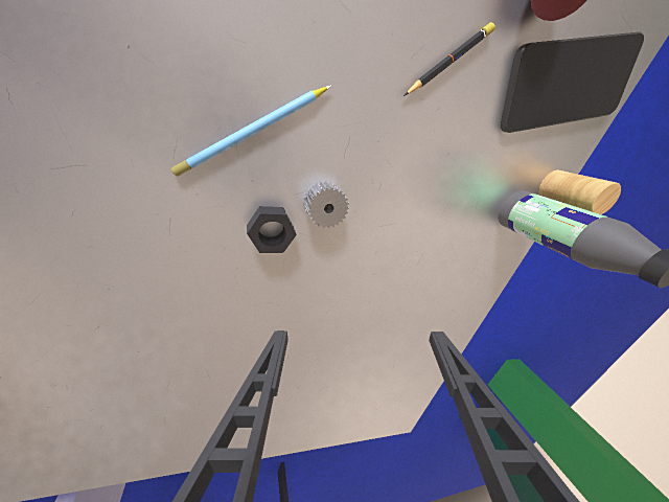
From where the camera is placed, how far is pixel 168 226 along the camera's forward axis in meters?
0.23

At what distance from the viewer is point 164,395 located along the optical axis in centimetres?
32.1

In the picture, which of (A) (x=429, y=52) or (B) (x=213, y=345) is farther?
(B) (x=213, y=345)

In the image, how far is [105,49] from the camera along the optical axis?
0.17 metres

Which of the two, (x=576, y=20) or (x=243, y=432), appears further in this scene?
(x=243, y=432)

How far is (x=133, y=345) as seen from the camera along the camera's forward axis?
0.28m

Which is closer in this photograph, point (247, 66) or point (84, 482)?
point (247, 66)

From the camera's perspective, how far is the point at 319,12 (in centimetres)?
19.0

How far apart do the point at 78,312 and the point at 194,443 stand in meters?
0.26

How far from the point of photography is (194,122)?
0.20m

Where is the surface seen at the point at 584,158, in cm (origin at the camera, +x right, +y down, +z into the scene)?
(31.7, -11.7, 33.3)

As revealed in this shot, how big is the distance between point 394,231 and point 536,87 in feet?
0.64

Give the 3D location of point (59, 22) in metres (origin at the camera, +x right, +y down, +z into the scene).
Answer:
(-0.165, -0.137, 0.158)

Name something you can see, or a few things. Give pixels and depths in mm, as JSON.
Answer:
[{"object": "nut", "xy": [275, 241], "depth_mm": 254}, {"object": "pen", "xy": [247, 132], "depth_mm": 207}, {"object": "pencil", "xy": [453, 58], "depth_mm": 225}, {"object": "bottle", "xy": [585, 236], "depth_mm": 249}, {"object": "phone", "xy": [568, 80], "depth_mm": 265}, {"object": "gear", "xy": [321, 200], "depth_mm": 236}]

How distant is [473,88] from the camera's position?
0.25m

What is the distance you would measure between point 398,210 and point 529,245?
23.5 cm

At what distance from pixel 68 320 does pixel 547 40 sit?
51.8cm

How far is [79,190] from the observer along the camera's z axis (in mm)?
200
